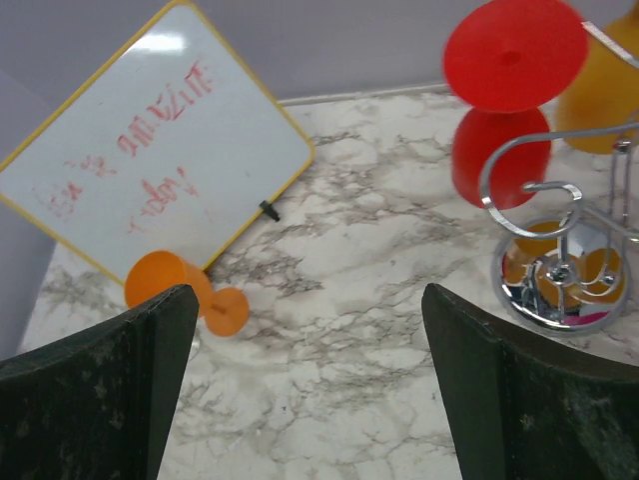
For the marble to end up at the orange cup, does it shift right or left?
Answer:
left
Would a 23 cm advance along the gripper axis move the fingertips beyond the level of the marble?
Answer:
yes
